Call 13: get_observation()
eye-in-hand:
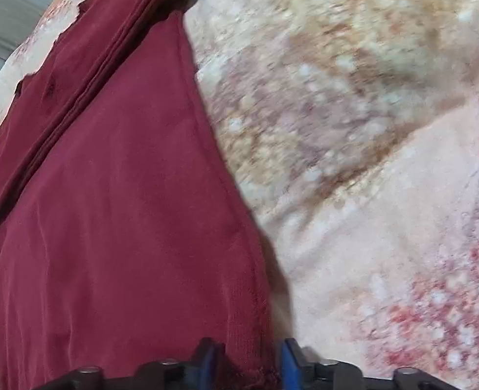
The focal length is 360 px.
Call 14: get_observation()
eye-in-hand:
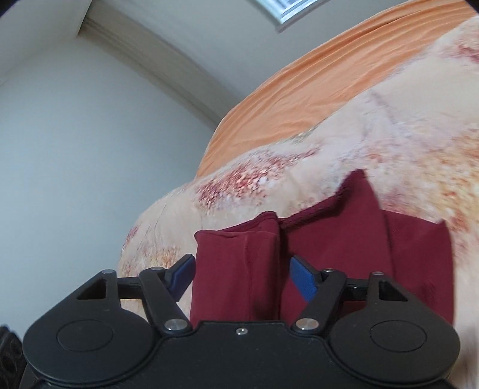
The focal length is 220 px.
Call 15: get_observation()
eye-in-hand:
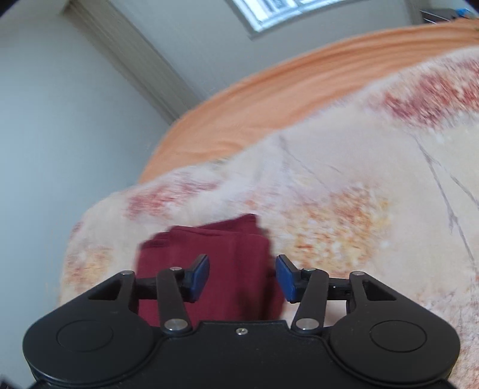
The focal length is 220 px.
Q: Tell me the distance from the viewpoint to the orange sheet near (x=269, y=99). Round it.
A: 75 cm
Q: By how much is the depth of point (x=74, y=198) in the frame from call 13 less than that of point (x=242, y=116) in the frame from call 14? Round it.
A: 69 cm
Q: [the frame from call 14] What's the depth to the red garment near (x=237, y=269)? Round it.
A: 23 cm
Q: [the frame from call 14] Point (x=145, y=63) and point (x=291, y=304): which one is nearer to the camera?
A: point (x=291, y=304)
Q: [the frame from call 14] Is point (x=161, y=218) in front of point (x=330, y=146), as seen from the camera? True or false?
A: false
